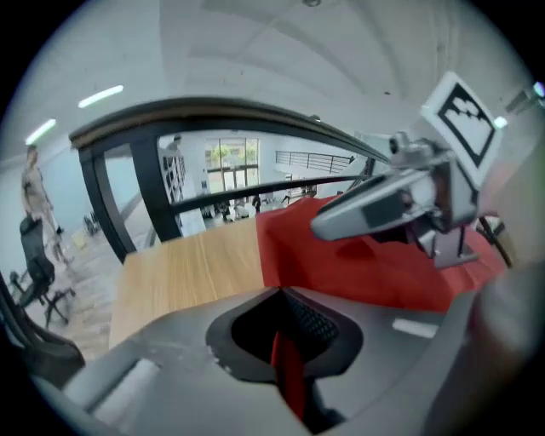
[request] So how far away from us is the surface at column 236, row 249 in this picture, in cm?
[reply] 20.2 cm.
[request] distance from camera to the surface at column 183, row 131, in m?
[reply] 0.199 m.
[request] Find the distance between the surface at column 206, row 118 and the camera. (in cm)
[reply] 21.0 cm.
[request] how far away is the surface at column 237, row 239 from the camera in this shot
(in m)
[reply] 0.223 m.
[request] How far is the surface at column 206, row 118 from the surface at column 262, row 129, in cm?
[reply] 14.3 cm.
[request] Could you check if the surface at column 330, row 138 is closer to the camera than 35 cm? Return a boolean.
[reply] False
